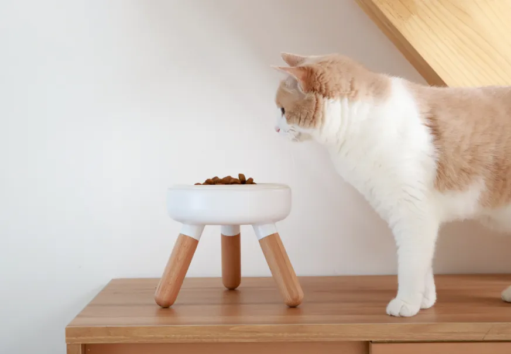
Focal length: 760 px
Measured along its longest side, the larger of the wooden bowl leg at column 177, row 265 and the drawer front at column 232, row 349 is the drawer front.
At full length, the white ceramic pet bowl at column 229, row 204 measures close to 14 centimeters.
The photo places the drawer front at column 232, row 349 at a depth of 85 centimeters.
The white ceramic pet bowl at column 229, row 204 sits 87 centimeters from the camera.
